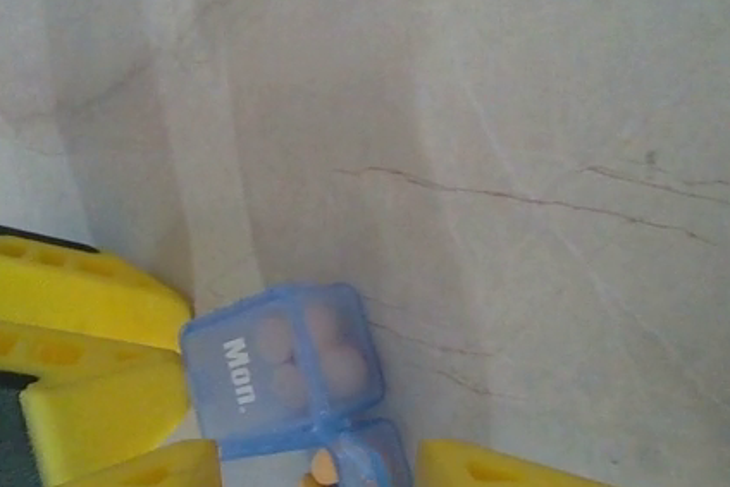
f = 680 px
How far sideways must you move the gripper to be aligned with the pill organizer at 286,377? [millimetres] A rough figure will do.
left 6
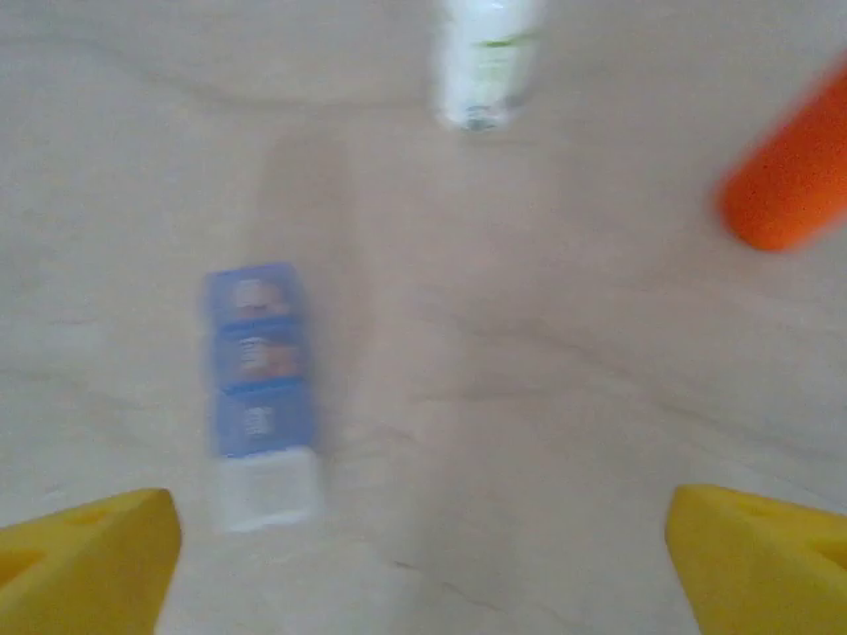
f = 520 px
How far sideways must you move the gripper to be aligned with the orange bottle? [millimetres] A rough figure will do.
right 165
